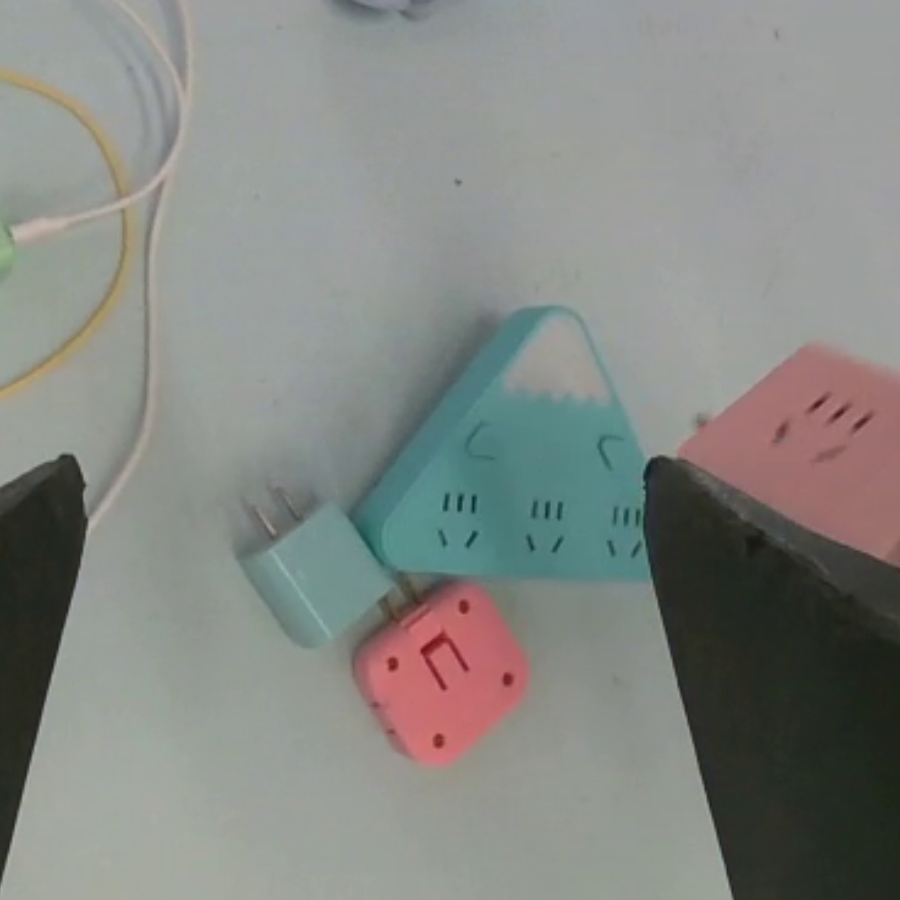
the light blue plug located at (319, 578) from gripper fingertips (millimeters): 222
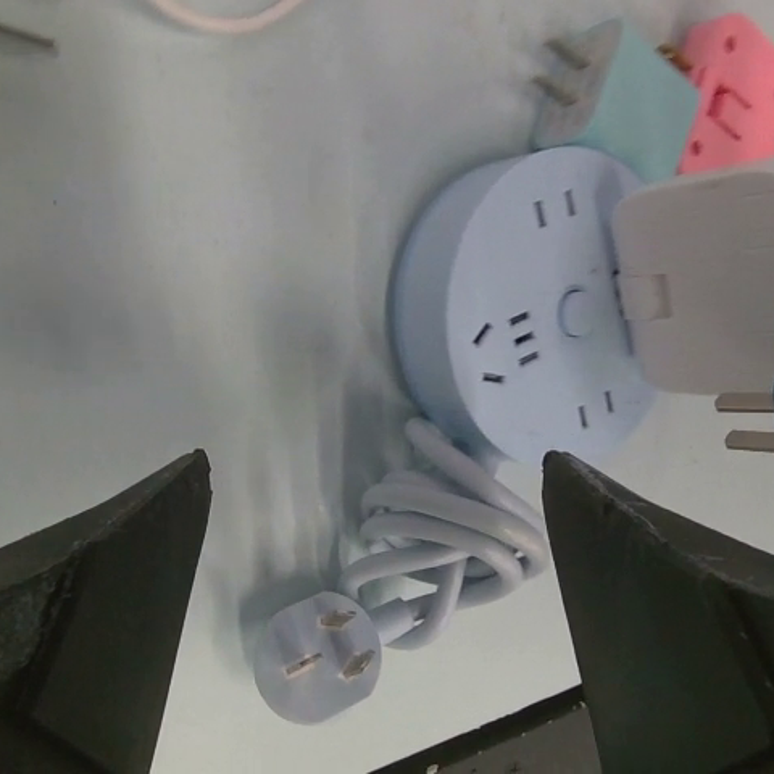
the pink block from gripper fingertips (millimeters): 212
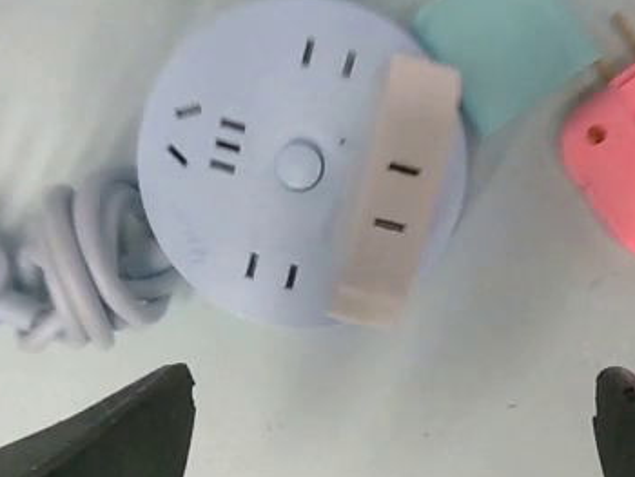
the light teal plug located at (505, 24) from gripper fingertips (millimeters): 116
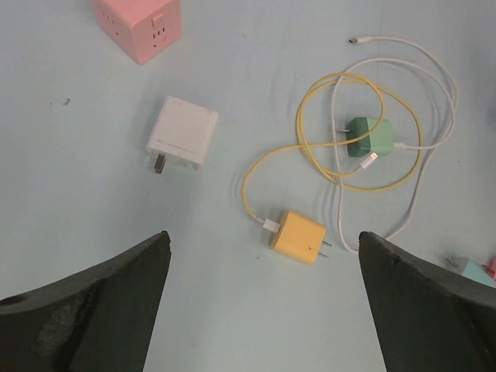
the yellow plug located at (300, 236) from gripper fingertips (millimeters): 164
